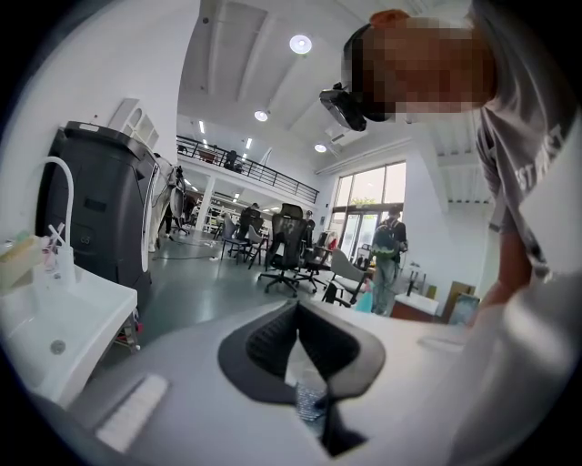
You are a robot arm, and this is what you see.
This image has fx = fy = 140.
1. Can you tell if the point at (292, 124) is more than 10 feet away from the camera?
yep
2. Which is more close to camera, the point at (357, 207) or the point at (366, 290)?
The point at (366, 290).
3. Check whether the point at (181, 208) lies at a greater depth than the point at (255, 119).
nope
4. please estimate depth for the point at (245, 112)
Its depth is about 17 feet.
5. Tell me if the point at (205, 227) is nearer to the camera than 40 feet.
yep
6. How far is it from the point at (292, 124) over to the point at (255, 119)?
6 feet
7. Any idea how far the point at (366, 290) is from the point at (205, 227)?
Just about 23 feet.
